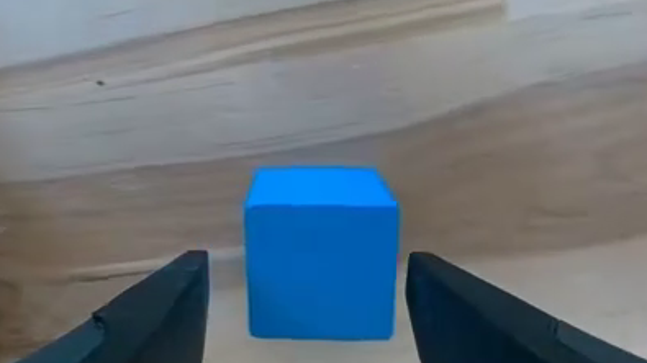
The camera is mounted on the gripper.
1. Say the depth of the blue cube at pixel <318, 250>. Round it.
10 centimeters
